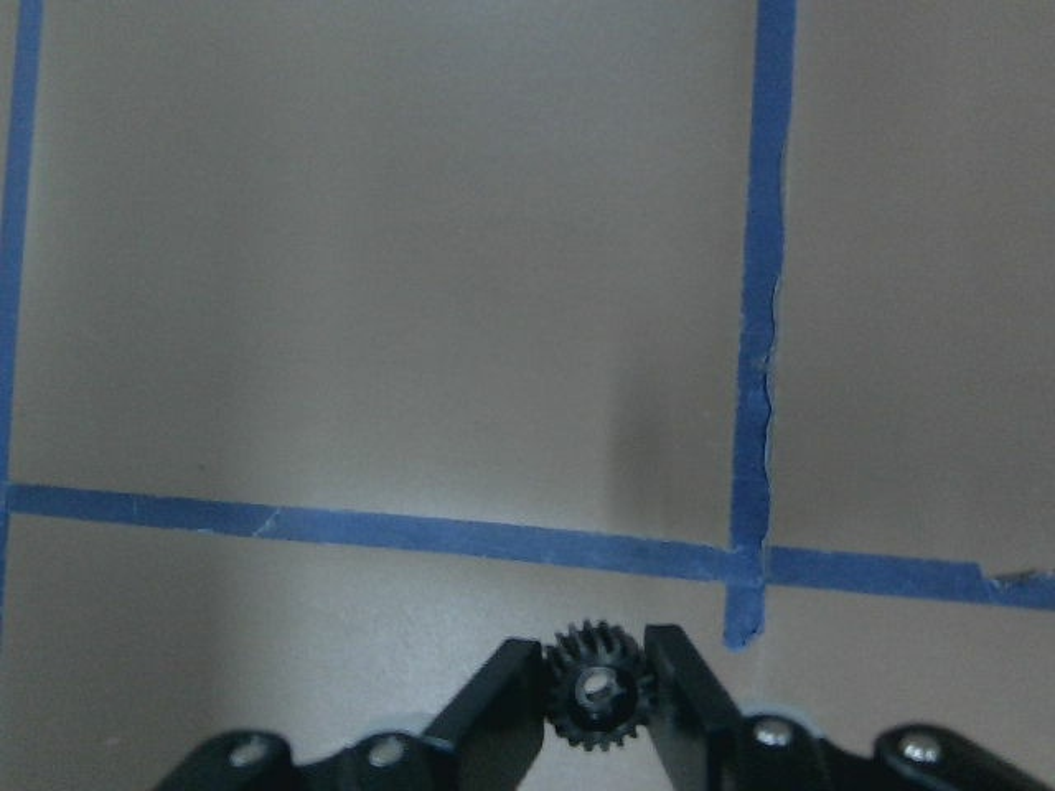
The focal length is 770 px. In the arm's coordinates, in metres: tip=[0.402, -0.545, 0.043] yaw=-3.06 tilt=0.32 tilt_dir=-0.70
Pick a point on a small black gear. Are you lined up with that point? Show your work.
Small black gear: at (602, 691)
Spot straight below the gripper: (616, 627)
Gap right in the picture ≈ 0.007 m
Gap up in the picture ≈ 0.004 m
Picture right, in the arm's axes = (cos(yaw), sin(yaw)) = (cos(-3.06), sin(-3.06)) = (-0.997, -0.082)
Picture up, in the arm's axes = (-sin(yaw), cos(yaw)) = (0.082, -0.997)
Move = gap right × picture right + gap up × picture up = 0.007 × (-0.997, -0.082) + 0.004 × (0.082, -0.997) = (-0.007, -0.005) m
Target = tip + move = (0.402, -0.545) + (-0.007, -0.005) = (0.395, -0.550) m
Distance to move = √((-0.007)² + (-0.005)²) = 0.009 m
Lined up (within 0.02 m)? 0.009 < 0.02, so yes
